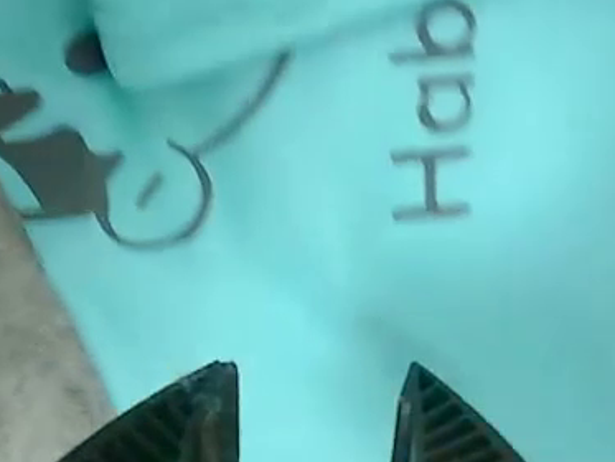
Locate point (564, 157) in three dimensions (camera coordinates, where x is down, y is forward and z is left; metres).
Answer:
(-0.018, 0.189, -0.064)

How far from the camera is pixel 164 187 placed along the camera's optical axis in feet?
0.613

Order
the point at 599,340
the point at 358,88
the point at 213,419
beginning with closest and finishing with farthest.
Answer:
the point at 213,419 → the point at 358,88 → the point at 599,340

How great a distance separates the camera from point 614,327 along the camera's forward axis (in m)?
0.205

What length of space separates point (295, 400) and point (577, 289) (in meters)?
0.082

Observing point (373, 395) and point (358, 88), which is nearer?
point (358, 88)

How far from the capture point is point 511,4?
0.177 m

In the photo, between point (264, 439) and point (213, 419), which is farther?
point (264, 439)

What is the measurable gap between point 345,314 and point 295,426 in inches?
1.49

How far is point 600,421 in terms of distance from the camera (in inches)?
8.39

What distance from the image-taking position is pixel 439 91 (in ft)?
0.600

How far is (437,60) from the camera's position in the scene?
0.180 m

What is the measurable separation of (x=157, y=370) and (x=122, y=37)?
3.47 inches

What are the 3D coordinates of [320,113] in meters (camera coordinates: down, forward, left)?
(-0.029, 0.183, -0.003)

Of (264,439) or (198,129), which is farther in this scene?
(264,439)

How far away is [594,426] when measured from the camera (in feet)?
0.700

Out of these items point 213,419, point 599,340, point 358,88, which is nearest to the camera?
point 213,419

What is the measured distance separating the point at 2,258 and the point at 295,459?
0.099 m

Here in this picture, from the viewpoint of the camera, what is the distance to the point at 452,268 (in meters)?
0.197

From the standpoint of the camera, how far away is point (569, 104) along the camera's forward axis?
0.185m

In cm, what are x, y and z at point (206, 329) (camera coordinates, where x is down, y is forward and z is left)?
(2.7, 19.9, 2.7)

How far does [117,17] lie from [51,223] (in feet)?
0.177

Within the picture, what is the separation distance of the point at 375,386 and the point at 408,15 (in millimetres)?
99
